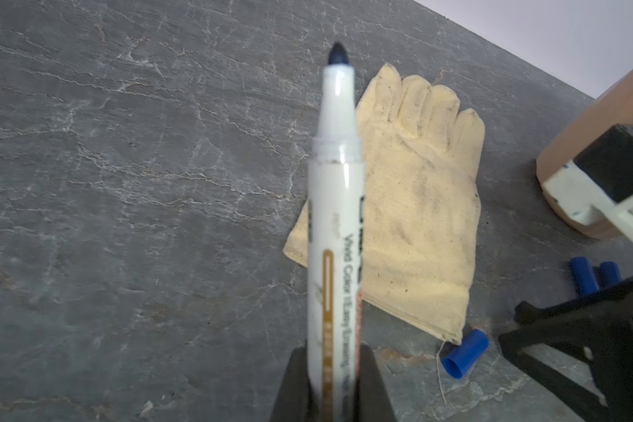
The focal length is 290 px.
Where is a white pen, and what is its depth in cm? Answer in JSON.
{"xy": [337, 168], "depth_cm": 6.1}
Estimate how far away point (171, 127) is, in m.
0.209
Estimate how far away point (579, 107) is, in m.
0.448
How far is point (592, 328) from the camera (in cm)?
14.4
